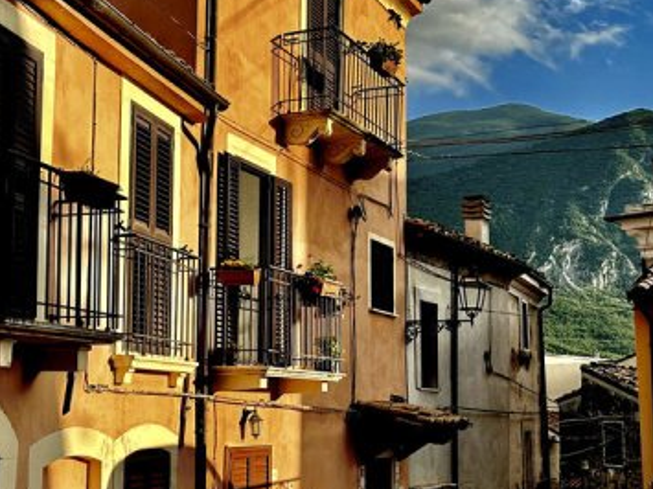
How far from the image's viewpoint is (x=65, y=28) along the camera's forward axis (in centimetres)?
972

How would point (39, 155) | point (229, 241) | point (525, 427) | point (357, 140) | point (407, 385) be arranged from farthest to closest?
point (525, 427)
point (407, 385)
point (357, 140)
point (229, 241)
point (39, 155)

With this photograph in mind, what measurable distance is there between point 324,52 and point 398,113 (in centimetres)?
336

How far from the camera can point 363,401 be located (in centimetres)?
1772

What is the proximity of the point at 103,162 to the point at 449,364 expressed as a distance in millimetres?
14214

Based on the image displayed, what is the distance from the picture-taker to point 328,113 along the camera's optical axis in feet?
49.8

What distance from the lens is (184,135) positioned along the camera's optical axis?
12547 millimetres

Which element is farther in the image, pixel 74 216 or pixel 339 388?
pixel 339 388

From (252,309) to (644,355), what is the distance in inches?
449

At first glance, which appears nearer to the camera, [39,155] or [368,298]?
[39,155]

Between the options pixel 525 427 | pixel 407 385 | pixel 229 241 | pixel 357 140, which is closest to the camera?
pixel 229 241

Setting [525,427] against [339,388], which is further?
[525,427]

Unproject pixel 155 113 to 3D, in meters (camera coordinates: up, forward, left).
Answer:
(1.50, 11.81, 1.95)

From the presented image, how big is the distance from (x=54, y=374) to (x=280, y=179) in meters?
6.41

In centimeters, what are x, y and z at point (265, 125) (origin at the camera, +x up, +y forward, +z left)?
(169, 1494, 87)

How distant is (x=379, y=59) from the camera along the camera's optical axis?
57.6ft

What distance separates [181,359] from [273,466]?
3.60 meters

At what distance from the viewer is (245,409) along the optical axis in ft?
45.0

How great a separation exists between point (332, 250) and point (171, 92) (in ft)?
18.0

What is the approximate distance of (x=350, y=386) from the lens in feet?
57.0

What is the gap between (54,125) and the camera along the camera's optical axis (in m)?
9.47

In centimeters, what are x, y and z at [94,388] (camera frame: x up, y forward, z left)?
(-141, 1005, 225)

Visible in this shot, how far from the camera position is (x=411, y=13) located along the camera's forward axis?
21.3 meters
